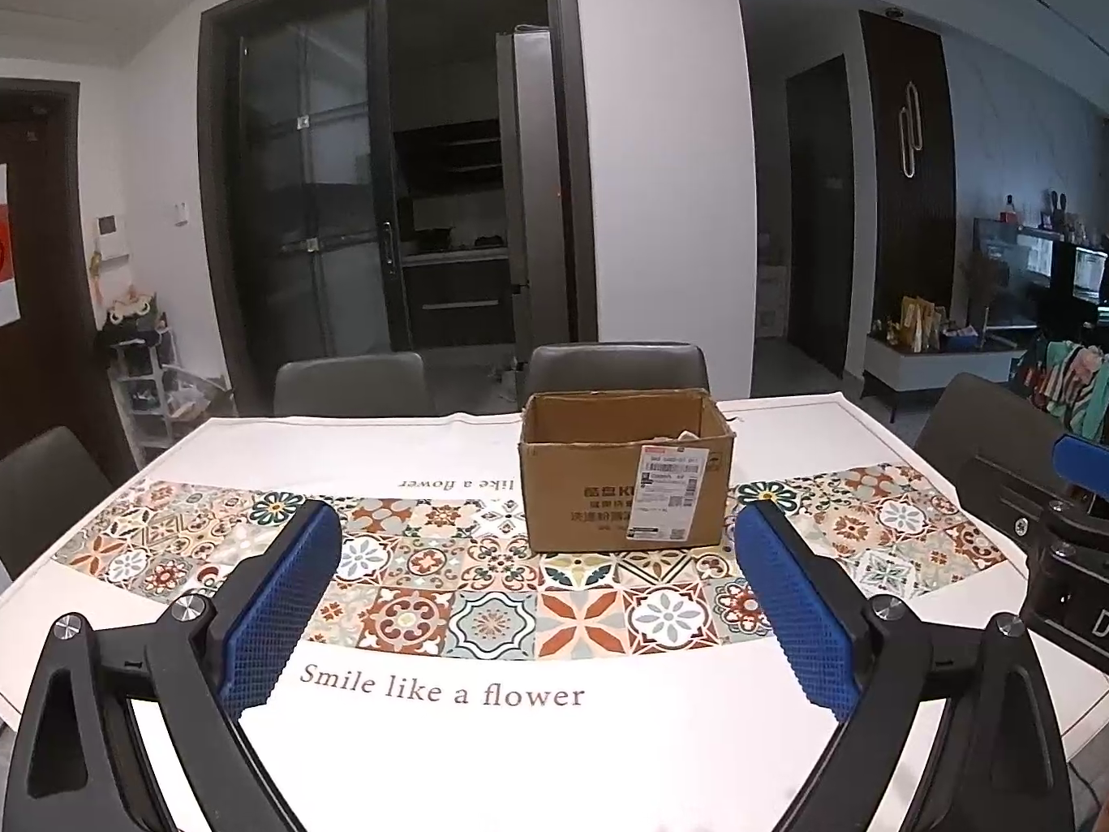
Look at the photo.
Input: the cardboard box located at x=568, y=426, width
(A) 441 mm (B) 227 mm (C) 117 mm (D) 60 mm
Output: B
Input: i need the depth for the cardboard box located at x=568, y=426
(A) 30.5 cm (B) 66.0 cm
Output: B
